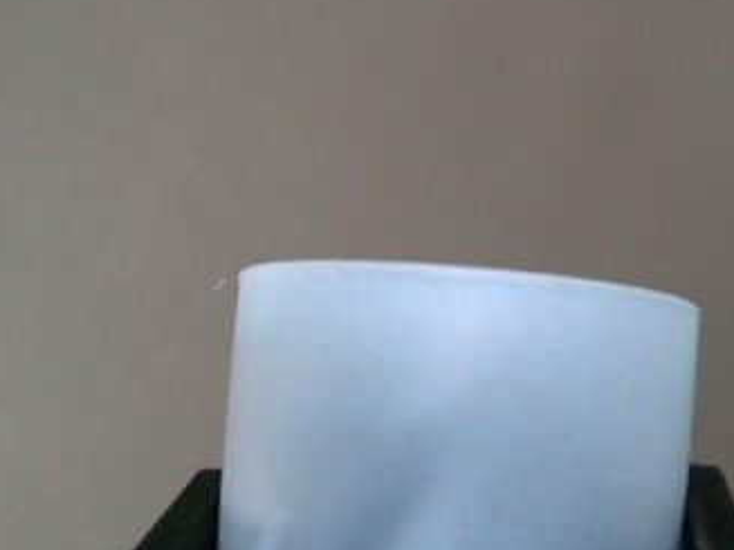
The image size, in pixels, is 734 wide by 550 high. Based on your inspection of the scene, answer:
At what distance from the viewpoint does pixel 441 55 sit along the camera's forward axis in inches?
20.79

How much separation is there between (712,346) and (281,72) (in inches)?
13.20

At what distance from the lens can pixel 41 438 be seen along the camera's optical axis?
25.48 inches

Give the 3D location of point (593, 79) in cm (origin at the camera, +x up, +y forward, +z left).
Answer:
(12.1, 52.0, -14.1)

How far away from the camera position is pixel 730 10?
0.496m

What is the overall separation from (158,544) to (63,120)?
48.2 centimetres

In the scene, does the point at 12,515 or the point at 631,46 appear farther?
the point at 12,515

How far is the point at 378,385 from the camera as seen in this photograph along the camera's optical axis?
0.382 ft

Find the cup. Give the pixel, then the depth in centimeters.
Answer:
(459, 495), 11.3 centimeters

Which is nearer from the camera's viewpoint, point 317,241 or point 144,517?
point 317,241

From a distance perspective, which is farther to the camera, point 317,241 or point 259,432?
point 317,241

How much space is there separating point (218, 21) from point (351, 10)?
0.082 meters

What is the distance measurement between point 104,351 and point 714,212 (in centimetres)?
41.7

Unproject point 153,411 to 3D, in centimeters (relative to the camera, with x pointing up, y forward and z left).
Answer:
(-9.2, 63.1, 14.3)

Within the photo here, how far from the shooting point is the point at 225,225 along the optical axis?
581 millimetres

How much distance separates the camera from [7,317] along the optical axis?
2.036 feet

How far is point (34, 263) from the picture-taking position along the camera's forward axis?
60.6 cm

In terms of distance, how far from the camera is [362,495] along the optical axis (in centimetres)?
11.8
